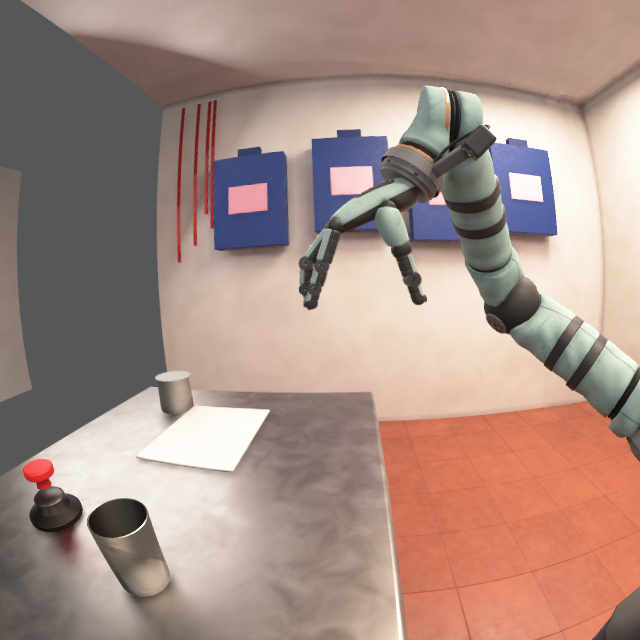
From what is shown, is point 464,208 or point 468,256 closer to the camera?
point 464,208

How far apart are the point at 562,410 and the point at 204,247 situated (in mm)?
3394

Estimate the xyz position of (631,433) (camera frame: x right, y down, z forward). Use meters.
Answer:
(0.391, 0.142, 0.263)

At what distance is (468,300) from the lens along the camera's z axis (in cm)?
238.0

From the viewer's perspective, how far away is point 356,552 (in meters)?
0.328

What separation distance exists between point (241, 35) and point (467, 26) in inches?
59.66

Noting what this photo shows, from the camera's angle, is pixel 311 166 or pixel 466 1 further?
pixel 311 166

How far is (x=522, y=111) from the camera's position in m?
2.095

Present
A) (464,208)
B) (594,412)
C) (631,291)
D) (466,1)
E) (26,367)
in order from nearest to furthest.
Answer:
(464,208)
(466,1)
(631,291)
(594,412)
(26,367)

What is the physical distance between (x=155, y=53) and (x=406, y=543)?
3307 mm

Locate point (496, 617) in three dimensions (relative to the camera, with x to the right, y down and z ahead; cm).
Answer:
(63.3, 106.7, 71.1)

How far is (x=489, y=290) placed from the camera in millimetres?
401

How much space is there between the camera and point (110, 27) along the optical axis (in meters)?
1.164

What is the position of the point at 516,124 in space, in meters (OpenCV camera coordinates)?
(1.686, -1.678, 2.124)

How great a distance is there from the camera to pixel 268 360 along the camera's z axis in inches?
102.07

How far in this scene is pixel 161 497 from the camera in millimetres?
425

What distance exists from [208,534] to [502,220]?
540mm

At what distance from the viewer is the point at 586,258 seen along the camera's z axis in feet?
7.260

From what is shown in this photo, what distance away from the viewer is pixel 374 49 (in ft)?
5.951

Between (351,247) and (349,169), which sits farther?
(351,247)

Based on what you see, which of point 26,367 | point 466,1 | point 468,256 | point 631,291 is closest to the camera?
point 468,256

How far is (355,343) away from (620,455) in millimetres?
2196

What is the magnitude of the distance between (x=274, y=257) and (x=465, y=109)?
2.307 m
